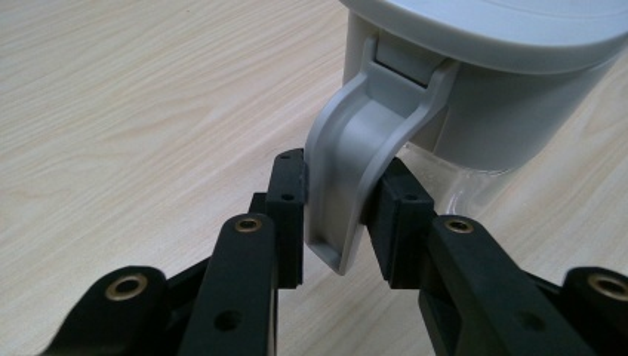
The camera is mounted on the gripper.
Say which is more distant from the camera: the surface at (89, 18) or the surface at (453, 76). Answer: surface at (89, 18)
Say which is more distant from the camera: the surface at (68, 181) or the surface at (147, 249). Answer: surface at (68, 181)
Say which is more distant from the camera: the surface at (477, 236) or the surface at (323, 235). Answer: surface at (323, 235)
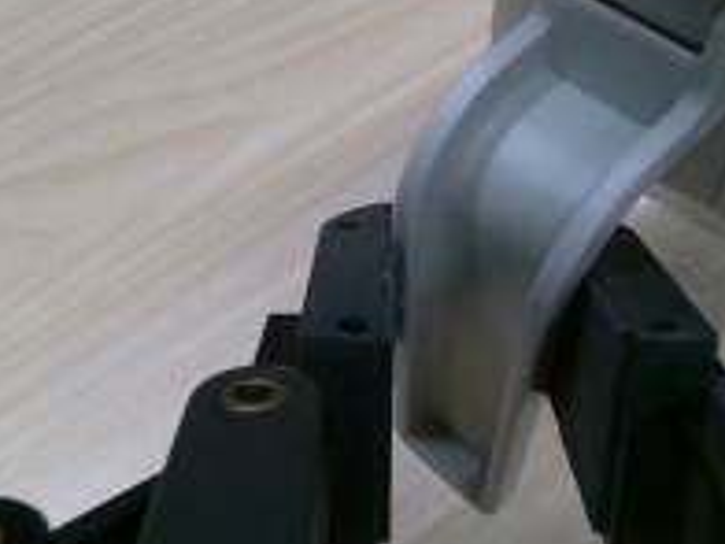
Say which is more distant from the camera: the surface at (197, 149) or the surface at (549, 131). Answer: surface at (197, 149)
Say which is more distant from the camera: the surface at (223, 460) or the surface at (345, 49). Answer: surface at (345, 49)
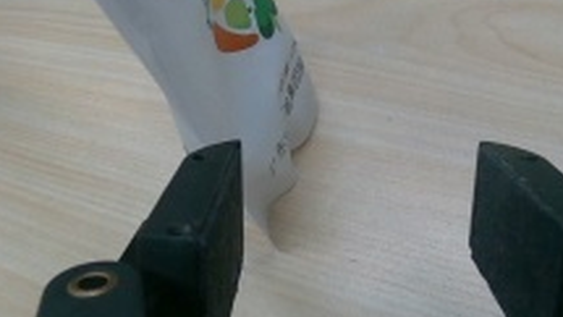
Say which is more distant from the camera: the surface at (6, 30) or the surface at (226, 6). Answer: surface at (6, 30)
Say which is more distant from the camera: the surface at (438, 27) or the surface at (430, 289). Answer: surface at (438, 27)
